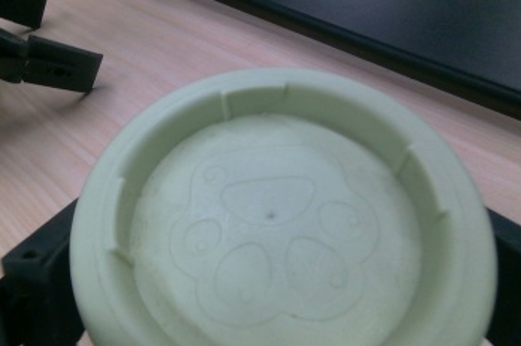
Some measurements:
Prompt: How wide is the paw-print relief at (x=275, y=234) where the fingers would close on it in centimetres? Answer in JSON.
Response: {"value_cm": 4.0}

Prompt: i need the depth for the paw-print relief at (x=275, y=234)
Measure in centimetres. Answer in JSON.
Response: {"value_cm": 6.2}

